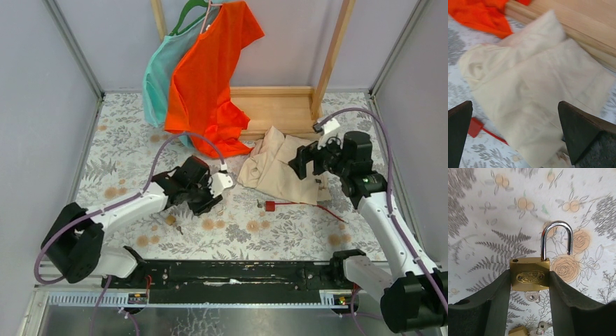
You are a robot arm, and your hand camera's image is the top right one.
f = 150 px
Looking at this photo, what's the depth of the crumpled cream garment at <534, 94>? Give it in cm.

The scene depth at the crumpled cream garment at <534, 94> is 26.9 cm.

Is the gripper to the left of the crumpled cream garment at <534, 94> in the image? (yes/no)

yes

